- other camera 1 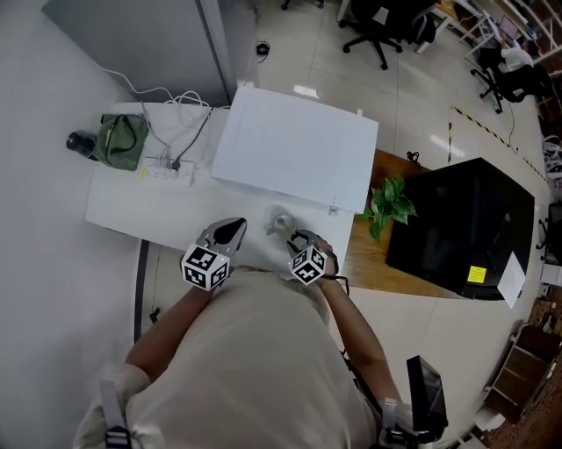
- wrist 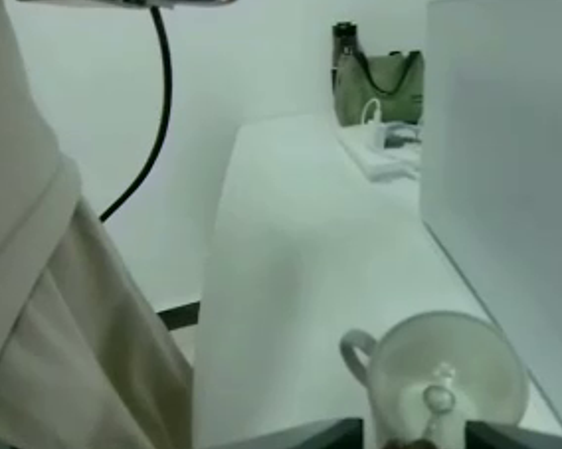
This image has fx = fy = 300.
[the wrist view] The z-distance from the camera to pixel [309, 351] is 0.249 m.
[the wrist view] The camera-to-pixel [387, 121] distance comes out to 0.684 m.
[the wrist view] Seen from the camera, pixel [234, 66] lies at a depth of 0.871 m.
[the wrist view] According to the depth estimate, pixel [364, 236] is 0.362 m from the camera.
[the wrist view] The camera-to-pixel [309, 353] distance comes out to 0.247 m.
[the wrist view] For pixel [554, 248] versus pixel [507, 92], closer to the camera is pixel [554, 248].
